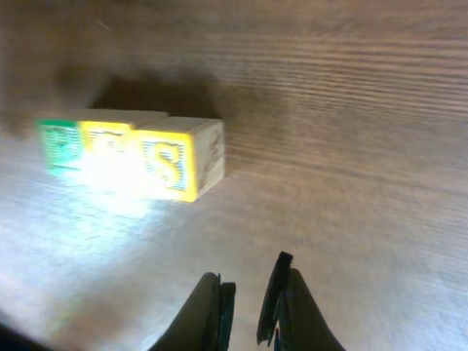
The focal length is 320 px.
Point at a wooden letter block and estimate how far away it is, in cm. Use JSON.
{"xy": [181, 140], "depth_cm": 12.6}
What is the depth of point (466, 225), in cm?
12.4
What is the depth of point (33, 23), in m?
0.175
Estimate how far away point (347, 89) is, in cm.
12.4
